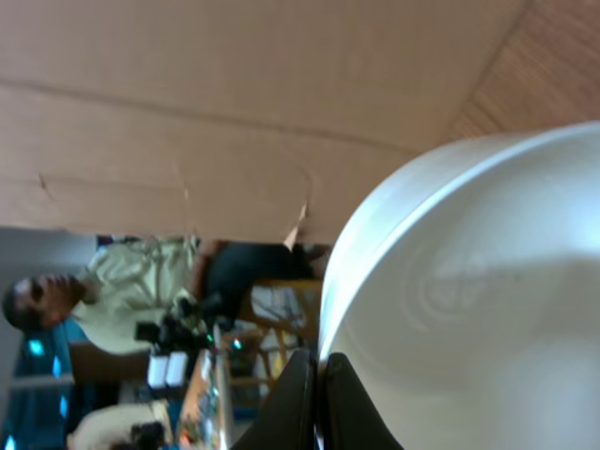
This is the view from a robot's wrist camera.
Find the depth of point (336, 213). Answer in inches. No need to be exact. Tell me briefly.
About 17 inches.

Find the depth of point (50, 216). Answer in inches. No need to be exact. Tell me briefly.
About 14 inches.

Find the depth of point (375, 169). Answer in inches. No need to be exact. Tell me briefly.
About 16 inches.

Find the depth of point (118, 310). Answer in inches. No need to be exact. Tell me briefly.
About 57 inches.

Find the depth of point (235, 19). Answer in inches. No need to be exact. Tell me briefly.
About 11 inches.

Find the depth of point (100, 366). Answer in inches. No need to be exact. Tell me briefly.
About 112 inches.

